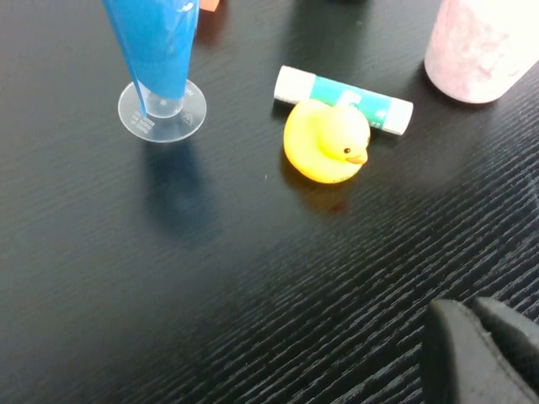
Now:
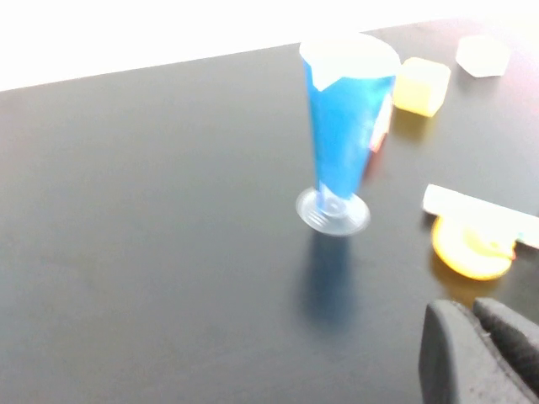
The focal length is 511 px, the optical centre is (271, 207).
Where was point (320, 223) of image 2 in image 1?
[148, 130]
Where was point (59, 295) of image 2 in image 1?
out of view
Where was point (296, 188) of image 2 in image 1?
[115, 77]
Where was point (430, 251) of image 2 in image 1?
[282, 154]
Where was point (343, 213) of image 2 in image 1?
[176, 113]
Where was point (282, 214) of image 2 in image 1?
[98, 119]
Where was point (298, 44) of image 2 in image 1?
out of view
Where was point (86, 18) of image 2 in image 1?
out of view
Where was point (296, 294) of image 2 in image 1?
[123, 233]
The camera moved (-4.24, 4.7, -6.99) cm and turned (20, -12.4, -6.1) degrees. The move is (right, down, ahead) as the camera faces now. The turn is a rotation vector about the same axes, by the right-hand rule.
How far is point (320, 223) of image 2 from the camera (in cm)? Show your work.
Match in image 1: (148, 130)
Lens distortion: small
Without the rotation = (148, 130) rotated by (-20, 12.4, 6.1) degrees = (261, 304)
Parallax in y = 304 - 223 = 81 px
Pixels from centre = 304 - 207 = 97 px
Depth = (focal length × move down - pixels from centre × move ahead) / parallax = (511 × 4.7 - 97 × (-6.99)) / 81 = (2401.7 - (-678.03)) / 81 = 3079.73 / 81 = 38.0 cm
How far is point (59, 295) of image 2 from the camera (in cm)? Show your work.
Match in image 1: out of view, so can't triangulate
Depth ≈ 32.9 cm
